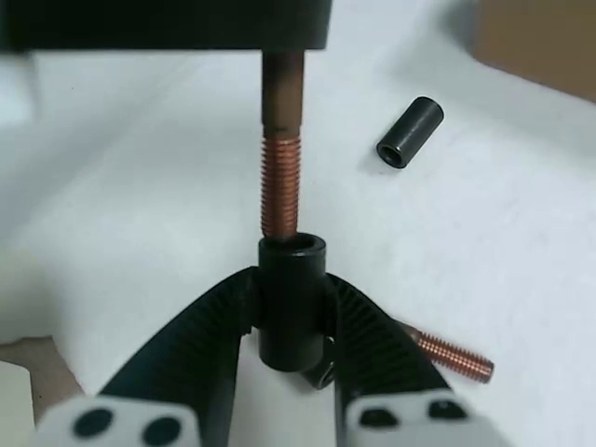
the black sleeve near x=410, y=132 → the threaded bolt near x=447, y=354 length:
10.3 centimetres
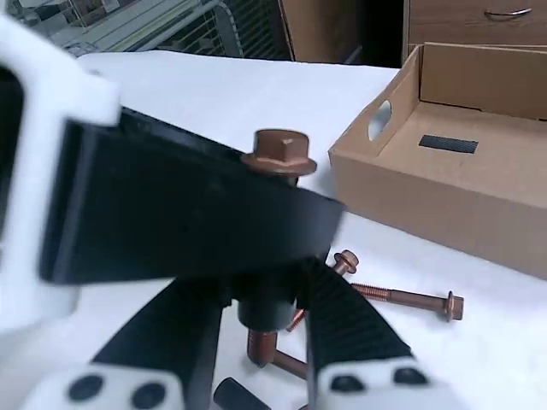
the spot at x=360, y=265 → the black sleeve near x=263, y=315 length:
18.2 centimetres
